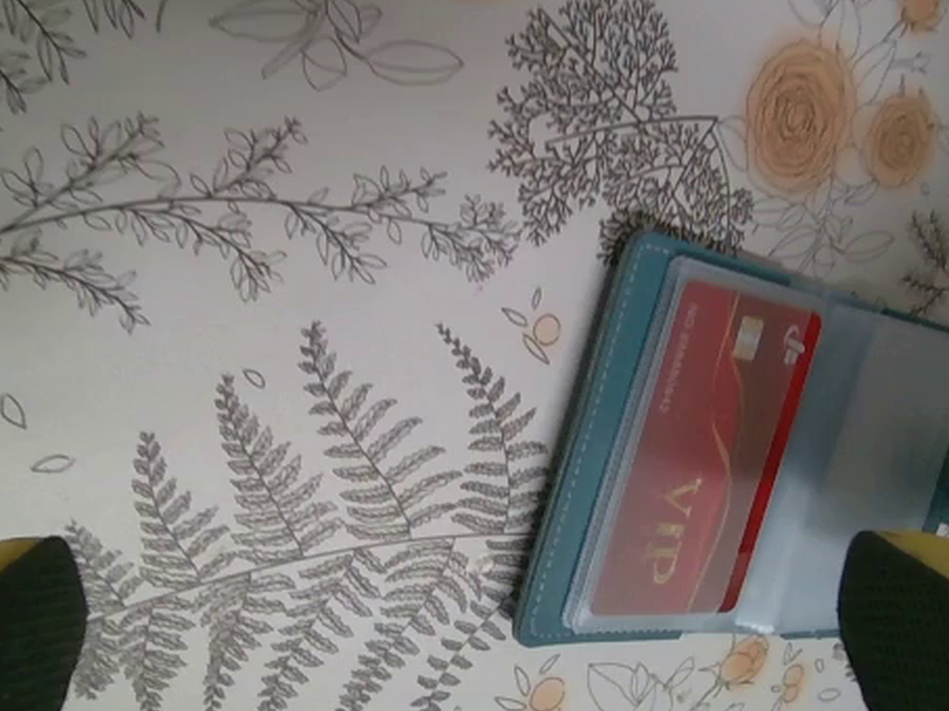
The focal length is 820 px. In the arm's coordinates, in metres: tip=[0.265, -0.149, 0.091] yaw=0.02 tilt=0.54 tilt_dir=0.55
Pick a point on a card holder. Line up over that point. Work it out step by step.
Card holder: pixel (584, 473)
Where the gripper would land: (273, 384)
Error right in the image ≈ 0.070 m
Error up in the image ≈ -0.030 m
Image right, in the arm's axes = (cos(yaw), sin(yaw)) = (cos(0.02), sin(0.02)) = (1.000, 0.020)
Image up, in the arm's axes = (-sin(yaw), cos(yaw)) = (-0.020, 1.000)
Move = error right × image right + error up × image up = 0.070 × (1.000, 0.020) + (-0.030) × (-0.020, 1.000) = (0.071, -0.029) m
Goal = tip + move = (0.265, -0.149) + (0.071, -0.029) = (0.336, -0.178) m
Length of the move = √(0.071² + (-0.029)²) = 0.077 m
Lined up before the move (within 0.02 m)? 0.077 ≥ 0.02, so no
